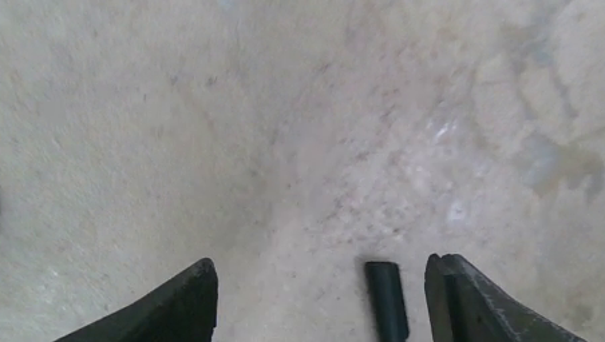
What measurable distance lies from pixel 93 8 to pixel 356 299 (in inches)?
5.67

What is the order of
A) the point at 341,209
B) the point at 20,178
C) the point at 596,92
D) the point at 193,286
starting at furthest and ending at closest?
1. the point at 596,92
2. the point at 341,209
3. the point at 20,178
4. the point at 193,286

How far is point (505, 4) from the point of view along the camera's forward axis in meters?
0.235

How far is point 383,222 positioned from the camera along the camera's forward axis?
22.9 centimetres

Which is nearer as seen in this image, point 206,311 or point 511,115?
point 206,311

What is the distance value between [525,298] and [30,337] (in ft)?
0.636

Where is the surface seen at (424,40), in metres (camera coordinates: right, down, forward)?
(0.050, -0.053, 0.229)

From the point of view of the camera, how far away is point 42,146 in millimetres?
204

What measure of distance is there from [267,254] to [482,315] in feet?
0.417

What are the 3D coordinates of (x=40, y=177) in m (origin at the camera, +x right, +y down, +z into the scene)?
(-0.088, 0.002, 0.205)

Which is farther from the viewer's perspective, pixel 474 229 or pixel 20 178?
pixel 474 229

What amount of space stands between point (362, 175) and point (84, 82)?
0.345 feet

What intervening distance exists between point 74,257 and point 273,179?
0.243 feet

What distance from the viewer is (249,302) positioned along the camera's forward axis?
0.723 feet

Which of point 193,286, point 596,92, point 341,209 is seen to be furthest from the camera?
point 596,92

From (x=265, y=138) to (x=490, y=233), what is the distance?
0.103 m

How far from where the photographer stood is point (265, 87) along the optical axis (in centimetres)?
21.8

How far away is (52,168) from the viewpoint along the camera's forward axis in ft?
0.673

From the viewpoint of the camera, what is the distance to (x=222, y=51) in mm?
214

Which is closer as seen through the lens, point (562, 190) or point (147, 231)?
point (147, 231)

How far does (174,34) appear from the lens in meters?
0.211

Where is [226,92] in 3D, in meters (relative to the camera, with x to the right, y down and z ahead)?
(-0.027, -0.029, 0.215)

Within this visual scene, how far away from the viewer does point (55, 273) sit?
20.7cm
